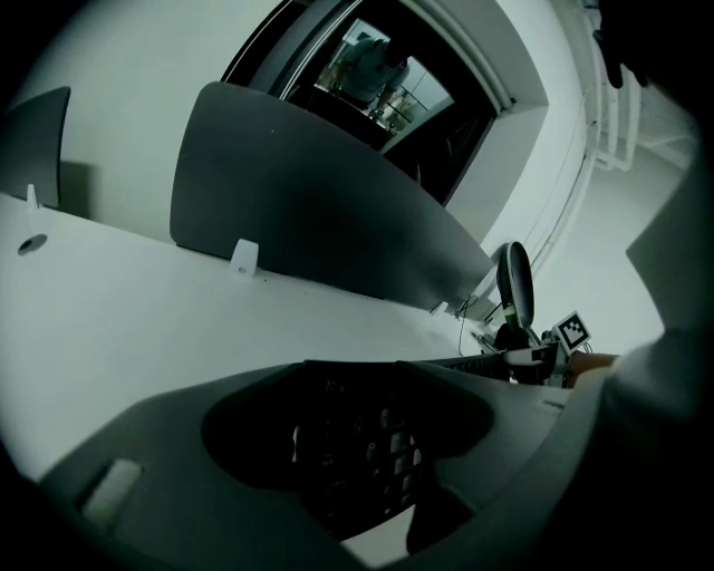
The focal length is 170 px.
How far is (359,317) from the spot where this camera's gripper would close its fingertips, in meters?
0.21

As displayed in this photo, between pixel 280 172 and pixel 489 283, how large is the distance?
96.5 centimetres

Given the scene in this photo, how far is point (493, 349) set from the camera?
0.50 m

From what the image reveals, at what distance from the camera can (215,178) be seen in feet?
0.56

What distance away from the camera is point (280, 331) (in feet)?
0.69

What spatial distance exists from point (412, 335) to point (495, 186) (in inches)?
25.56

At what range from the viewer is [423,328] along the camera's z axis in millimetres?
409

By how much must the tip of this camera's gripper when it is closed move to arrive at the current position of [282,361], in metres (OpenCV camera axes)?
(-0.091, 0.040, 0.068)

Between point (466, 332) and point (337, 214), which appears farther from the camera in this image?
point (466, 332)

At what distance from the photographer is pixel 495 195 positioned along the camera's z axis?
1.574ft

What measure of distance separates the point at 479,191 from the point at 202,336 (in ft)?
2.93

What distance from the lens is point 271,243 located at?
252 millimetres

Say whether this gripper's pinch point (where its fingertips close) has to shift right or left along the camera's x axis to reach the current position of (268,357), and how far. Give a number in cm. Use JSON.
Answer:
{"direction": "left", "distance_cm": 10.6}

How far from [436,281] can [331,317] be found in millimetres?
308

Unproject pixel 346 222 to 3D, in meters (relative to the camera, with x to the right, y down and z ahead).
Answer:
(-0.012, -0.098, 0.267)

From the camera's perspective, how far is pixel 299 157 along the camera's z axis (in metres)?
0.19

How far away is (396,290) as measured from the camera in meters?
0.41

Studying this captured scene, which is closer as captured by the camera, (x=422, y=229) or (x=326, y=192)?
(x=326, y=192)

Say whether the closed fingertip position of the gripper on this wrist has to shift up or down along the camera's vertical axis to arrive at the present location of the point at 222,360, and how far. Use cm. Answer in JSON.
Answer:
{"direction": "down", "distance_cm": 2.9}

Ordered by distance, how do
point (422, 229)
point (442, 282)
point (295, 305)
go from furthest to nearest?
point (442, 282) > point (422, 229) > point (295, 305)

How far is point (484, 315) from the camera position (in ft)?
2.58

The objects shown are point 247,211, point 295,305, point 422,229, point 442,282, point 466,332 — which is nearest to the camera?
point 247,211

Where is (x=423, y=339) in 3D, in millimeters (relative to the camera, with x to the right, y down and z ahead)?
(163, 135, 367)

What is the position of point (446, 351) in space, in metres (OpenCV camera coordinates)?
(0.231, 0.174, 0.369)

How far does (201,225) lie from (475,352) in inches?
28.84

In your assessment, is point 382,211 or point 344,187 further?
point 382,211

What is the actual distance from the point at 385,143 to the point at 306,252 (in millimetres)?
1619
